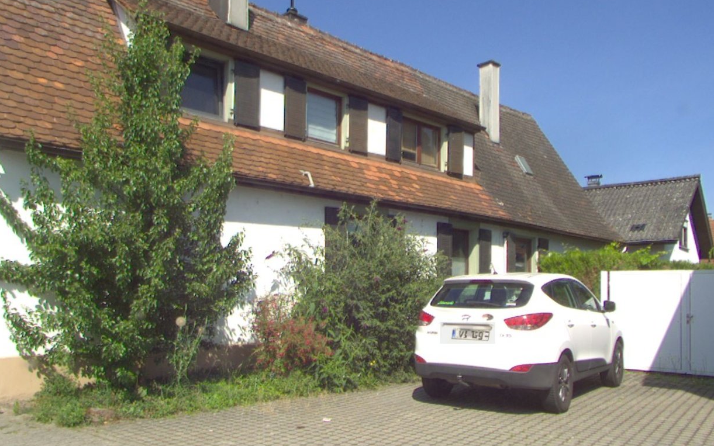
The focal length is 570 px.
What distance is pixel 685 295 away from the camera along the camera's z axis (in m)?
10.6

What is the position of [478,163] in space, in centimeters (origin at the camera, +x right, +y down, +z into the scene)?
(324, -153, 1601)

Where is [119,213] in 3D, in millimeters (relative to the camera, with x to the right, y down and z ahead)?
(-3021, -121, 7141)

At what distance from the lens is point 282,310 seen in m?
8.26

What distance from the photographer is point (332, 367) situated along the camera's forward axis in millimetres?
8306

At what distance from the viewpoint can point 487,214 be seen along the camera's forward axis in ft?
45.0

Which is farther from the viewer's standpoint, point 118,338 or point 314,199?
point 314,199

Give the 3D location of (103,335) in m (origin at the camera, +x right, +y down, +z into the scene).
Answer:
(-3.13, 1.32, 6.79)

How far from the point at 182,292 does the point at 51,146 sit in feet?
7.89

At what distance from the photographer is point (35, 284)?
22.9 ft

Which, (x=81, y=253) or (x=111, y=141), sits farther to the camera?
(x=111, y=141)

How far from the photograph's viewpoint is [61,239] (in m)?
6.45

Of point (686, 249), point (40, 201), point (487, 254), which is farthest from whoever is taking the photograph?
point (686, 249)

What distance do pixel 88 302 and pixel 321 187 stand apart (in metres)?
4.81

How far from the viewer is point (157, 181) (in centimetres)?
641

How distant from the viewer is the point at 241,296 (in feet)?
24.1

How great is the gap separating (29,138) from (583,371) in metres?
7.44

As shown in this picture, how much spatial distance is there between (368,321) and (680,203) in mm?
19675

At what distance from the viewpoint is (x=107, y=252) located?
6349 millimetres

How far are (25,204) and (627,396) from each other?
27.8ft

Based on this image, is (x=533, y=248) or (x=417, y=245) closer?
(x=417, y=245)

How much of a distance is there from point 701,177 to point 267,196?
22227mm

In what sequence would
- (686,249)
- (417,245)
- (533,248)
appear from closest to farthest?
(417,245) → (533,248) → (686,249)
